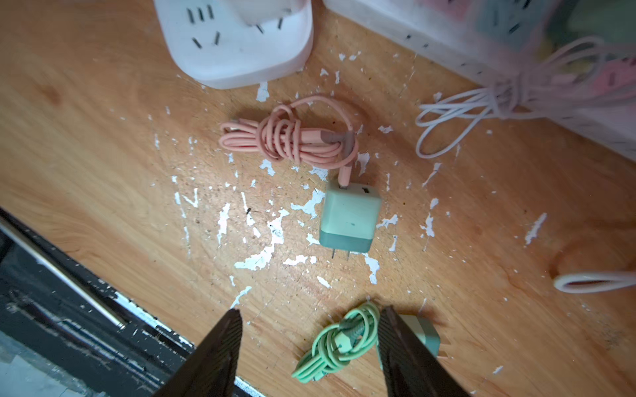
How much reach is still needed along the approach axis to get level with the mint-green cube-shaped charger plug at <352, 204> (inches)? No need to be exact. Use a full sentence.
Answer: Moving straight along its axis, the tool tip reaches the level of the mint-green cube-shaped charger plug at <352, 204> after 3 inches.
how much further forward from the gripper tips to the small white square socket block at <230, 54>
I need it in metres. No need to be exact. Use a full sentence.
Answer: The gripper's remaining advance to be level with the small white square socket block at <230, 54> is 0.11 metres.
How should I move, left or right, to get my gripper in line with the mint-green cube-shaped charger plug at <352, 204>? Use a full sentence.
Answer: To center on the mint-green cube-shaped charger plug at <352, 204>, the arm must translate right.
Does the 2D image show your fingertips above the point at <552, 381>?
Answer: Yes.
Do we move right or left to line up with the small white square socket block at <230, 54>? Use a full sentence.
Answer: Aligning the TCP with the small white square socket block at <230, 54> requires a shift to the left.
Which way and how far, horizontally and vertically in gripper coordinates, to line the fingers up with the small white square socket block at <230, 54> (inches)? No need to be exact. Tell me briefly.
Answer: It's 2 inches left and 4 inches up.
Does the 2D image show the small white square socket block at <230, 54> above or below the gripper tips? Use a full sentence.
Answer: The small white square socket block at <230, 54> appears above the gripper tips in the 2D image.
